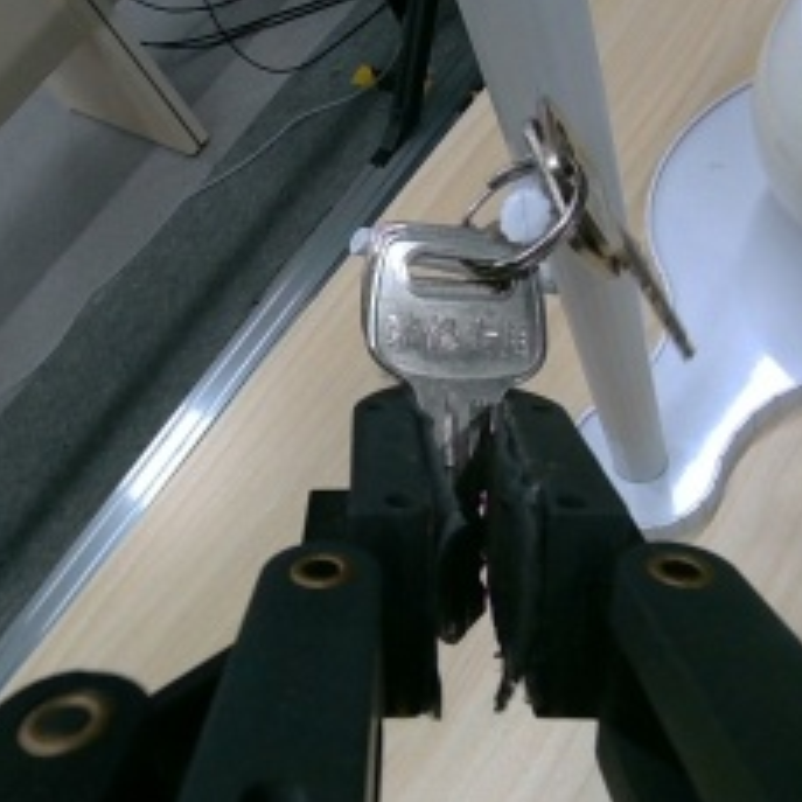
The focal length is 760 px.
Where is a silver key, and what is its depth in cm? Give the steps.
Pixel: (457, 323)
Endpoints: (455, 229), (455, 471)
Size in the image = 471 - 229 = 242 px
Actual size ≈ 3.8 cm
Distance from the camera = focal length × actual size / size in the image = 760 × 3.8 / 242 = 11.9 cm
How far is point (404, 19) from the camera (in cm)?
154.3
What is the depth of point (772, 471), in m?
0.29
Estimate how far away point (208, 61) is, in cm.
196.2
